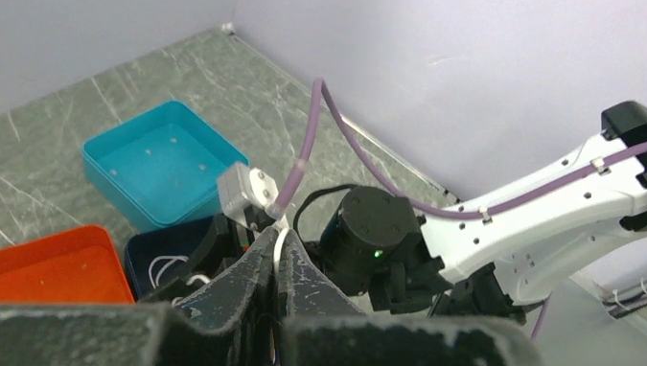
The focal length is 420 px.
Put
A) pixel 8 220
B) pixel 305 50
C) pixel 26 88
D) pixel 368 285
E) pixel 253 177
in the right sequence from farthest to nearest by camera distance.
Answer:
pixel 305 50 > pixel 26 88 > pixel 8 220 > pixel 368 285 > pixel 253 177

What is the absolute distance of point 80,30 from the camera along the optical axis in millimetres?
638

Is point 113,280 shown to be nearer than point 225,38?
Yes

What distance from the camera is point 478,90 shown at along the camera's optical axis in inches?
30.19

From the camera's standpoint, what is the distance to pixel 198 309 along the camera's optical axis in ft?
0.242

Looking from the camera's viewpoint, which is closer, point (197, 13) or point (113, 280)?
point (113, 280)

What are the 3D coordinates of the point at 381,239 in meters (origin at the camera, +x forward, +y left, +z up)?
(0.323, -0.044, -0.043)

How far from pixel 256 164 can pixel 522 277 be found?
44.3cm

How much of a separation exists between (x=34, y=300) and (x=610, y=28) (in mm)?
856

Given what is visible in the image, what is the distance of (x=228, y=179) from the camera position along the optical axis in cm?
30.6

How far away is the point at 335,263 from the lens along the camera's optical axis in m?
0.353

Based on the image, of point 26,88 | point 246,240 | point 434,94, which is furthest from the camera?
point 434,94

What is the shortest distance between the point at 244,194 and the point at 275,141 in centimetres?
49.9

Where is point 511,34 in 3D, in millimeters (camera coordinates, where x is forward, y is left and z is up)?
(692, -305, 241)

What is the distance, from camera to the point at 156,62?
79.4 centimetres

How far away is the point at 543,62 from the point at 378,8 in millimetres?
301

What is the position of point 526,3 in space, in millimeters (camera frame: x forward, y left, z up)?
(657, -313, 278)

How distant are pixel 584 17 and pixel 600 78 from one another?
3.88 inches

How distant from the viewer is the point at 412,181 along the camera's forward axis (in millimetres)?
851

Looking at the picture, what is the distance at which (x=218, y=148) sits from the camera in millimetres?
682

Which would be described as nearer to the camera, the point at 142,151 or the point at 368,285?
the point at 368,285

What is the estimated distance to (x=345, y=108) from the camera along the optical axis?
0.926 m

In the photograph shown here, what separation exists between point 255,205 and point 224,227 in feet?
0.208
